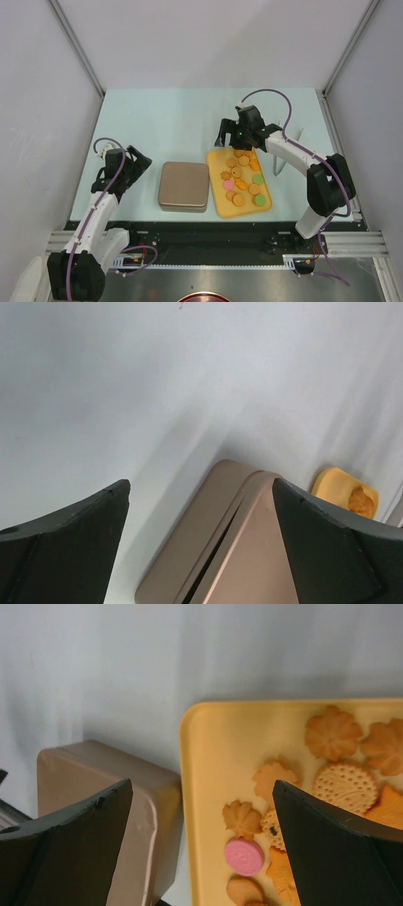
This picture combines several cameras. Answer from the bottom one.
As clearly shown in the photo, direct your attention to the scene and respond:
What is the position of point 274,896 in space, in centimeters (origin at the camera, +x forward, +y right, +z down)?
(26.7, 7.6, 15.3)

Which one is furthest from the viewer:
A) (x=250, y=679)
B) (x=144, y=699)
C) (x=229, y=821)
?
(x=144, y=699)

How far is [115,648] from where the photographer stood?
29.9 centimetres

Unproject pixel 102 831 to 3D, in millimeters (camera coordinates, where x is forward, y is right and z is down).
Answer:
(108, -45, 33)

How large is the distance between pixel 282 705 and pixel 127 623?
7.99 inches

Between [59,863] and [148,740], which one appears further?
[148,740]

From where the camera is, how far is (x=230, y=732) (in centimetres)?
24.8

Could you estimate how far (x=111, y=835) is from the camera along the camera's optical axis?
117 millimetres

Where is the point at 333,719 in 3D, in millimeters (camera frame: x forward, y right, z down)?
(193, 102, -29)

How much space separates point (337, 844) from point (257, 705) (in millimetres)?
169

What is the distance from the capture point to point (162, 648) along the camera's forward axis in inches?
10.53

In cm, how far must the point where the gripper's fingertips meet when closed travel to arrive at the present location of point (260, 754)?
10.7

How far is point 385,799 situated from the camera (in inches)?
7.40

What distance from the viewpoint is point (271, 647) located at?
0.215 m

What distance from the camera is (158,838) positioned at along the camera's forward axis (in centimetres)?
24.9

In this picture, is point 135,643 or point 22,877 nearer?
point 22,877

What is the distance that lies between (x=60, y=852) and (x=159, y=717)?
0.752 ft

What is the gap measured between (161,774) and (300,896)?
0.204 meters

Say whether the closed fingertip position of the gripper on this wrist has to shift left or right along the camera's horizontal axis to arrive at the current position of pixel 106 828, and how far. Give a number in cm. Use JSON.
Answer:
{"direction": "left", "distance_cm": 4.3}

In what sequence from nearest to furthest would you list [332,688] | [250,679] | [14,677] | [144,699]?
[332,688] → [250,679] → [144,699] → [14,677]

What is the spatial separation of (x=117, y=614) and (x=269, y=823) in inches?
11.42

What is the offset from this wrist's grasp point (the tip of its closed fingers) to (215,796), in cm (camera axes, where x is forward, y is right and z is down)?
(12.6, 1.4, 2.7)

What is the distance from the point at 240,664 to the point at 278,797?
0.468 feet

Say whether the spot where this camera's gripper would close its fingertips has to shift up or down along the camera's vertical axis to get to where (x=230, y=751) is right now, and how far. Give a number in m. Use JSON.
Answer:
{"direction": "up", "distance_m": 0.022}

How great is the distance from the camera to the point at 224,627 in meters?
0.230

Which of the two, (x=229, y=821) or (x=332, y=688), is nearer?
(x=332, y=688)

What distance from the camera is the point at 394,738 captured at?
0.175 m
